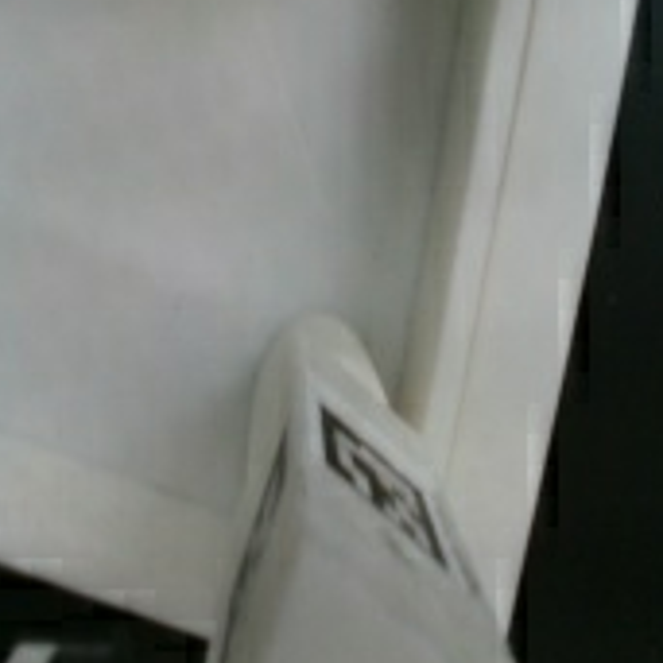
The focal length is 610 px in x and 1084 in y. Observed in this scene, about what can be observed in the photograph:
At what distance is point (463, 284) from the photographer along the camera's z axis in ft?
0.432

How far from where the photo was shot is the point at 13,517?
0.132m

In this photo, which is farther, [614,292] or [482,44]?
[614,292]

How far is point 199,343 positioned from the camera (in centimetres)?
15.4

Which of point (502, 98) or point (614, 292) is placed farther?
point (614, 292)

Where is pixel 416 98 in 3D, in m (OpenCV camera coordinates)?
(0.021, -0.032, 0.151)

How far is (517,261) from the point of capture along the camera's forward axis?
0.425 feet

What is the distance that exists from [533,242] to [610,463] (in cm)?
6.1

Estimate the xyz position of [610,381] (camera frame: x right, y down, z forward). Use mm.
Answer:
(76, 8, 165)

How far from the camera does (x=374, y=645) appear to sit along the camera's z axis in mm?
70

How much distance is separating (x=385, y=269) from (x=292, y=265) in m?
0.024

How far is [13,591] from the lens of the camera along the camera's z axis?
0.159m

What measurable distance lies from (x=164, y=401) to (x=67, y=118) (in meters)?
0.043

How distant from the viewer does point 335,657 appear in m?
0.070

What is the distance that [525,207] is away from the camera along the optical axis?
128mm

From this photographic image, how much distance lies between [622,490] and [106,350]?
14.0 cm

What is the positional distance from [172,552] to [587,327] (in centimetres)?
11.1

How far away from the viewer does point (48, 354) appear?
151mm

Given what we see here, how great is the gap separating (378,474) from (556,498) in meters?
0.089

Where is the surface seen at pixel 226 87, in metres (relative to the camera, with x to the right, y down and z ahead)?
(-0.025, -0.033, 0.147)
